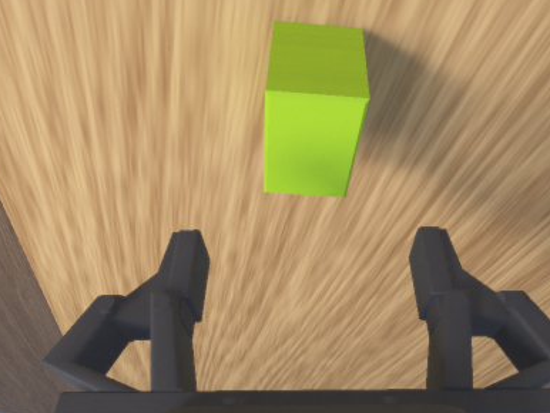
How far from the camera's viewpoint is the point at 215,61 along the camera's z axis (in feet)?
0.67

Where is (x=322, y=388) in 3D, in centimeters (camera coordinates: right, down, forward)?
(6.0, 22.7, 57.3)

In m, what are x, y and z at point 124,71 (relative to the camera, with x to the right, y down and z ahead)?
(-0.069, -0.062, 0.211)

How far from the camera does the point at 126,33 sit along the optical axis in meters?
0.20

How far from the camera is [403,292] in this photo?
1.195 feet

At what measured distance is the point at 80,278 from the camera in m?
0.38

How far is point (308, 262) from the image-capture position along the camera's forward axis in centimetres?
33.6

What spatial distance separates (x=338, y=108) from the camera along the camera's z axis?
158 millimetres

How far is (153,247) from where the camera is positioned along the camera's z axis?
331 mm

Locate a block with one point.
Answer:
(314, 108)

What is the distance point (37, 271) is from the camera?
14.53 inches

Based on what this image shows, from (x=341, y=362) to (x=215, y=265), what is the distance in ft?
0.75

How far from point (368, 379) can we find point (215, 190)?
0.37 meters
